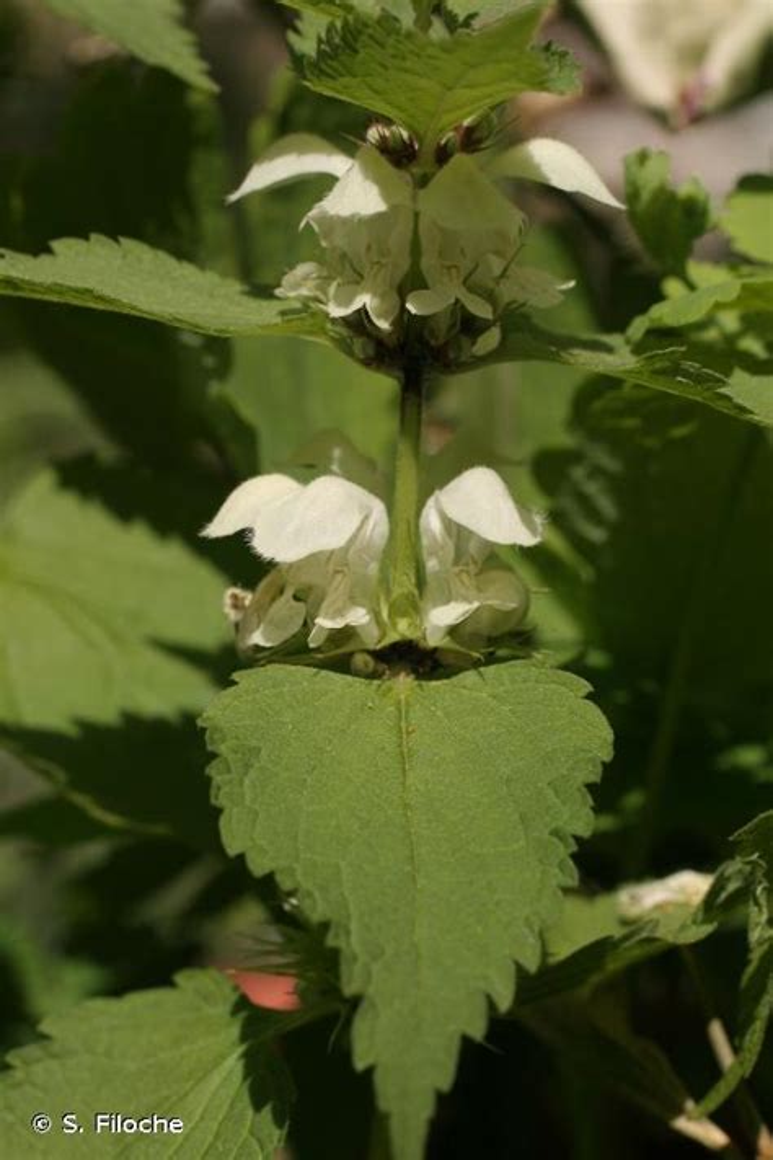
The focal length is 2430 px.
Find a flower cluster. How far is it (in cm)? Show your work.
Position in the image: (437, 222)
Opposite edges: (232, 199), (617, 206)
Size in the image = √((617 - 232)² + (206 - 199)²) = 385 px
Real size ≈ 4.4 cm
Distance = focal length · real size / size in the image = 2430 · 4.4 / 385 = 27.8 cm
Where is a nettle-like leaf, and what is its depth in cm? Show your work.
Position in the image: (618, 363)
Opposite edges: (504, 336), (762, 418)
Size in the image = √((762 - 504)² + (418 - 336)²) = 271 px
Real size ≈ 3.1 cm
Distance = focal length · real size / size in the image = 2430 · 3.1 / 271 = 27.8 cm
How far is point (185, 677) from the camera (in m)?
0.372
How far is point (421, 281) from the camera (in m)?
0.282
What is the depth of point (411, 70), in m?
0.250
